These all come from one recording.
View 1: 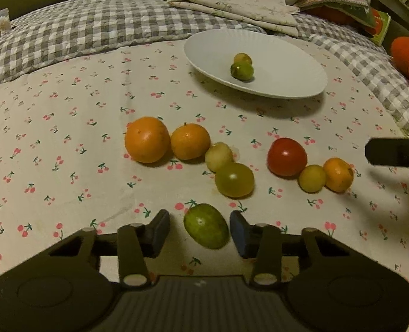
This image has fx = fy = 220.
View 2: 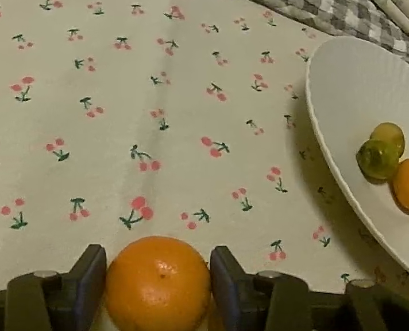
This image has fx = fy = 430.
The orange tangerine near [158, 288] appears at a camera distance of 14.0 cm.
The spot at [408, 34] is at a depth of 39.7 cm.
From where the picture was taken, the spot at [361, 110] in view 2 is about 30.9 cm away.
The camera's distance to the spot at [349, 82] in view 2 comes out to 30.3 cm.
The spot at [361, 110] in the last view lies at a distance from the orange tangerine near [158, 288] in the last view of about 23.1 cm.
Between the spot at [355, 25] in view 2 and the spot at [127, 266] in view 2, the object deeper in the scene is the spot at [355, 25] in view 2.
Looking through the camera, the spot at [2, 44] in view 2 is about 21.7 cm away.
